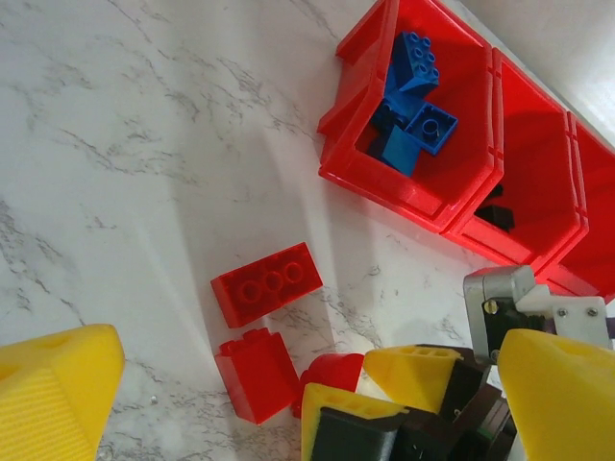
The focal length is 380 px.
**Question:** If every pixel's y is replaced by the image height minus y, which side of the blue lego @ column 394, row 148 does the red lego @ column 257, row 288 land on, right or left?
**Answer:** left

**Question:** If a robot misplaced the red lego @ column 257, row 288 onto the blue plastic brick @ column 432, row 127's location, which direction in the image fixes it, left or right?
**Answer:** left

**Question:** If every pixel's y were replaced by height minus y, which side would the blue plastic brick @ column 432, row 127 land on, right or left?
**Answer:** right

